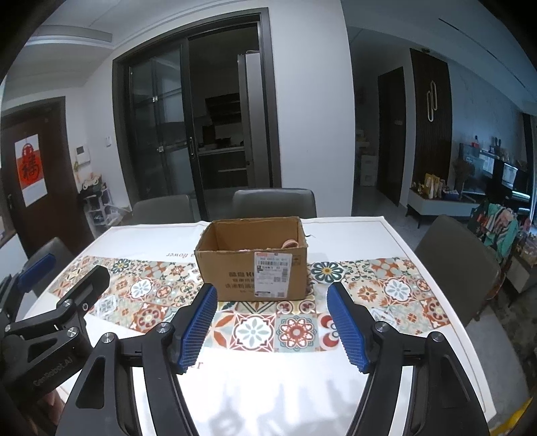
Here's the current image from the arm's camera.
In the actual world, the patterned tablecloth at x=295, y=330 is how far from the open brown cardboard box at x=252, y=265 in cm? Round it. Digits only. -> 16
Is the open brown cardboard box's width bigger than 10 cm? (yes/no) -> Yes.
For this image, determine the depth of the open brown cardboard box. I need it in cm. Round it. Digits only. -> 41
